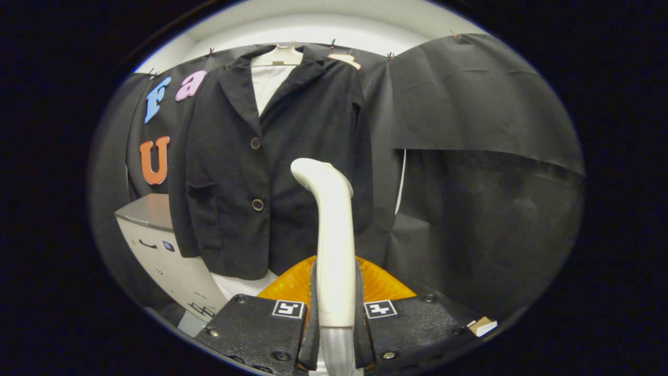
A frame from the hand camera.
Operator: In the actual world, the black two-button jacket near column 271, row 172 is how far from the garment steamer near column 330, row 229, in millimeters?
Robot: Roughly 208 millimeters in a straight line.
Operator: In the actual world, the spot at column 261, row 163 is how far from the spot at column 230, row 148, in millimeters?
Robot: Roughly 75 millimeters in a straight line.
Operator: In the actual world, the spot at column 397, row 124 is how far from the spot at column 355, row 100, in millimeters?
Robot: Roughly 541 millimeters in a straight line.
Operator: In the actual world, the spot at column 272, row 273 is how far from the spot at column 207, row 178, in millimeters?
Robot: Roughly 264 millimeters in a straight line.
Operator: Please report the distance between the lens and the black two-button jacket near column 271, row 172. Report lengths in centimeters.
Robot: The depth is 28.4 centimeters.
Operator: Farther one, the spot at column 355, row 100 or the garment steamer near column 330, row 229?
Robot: That would be the spot at column 355, row 100.
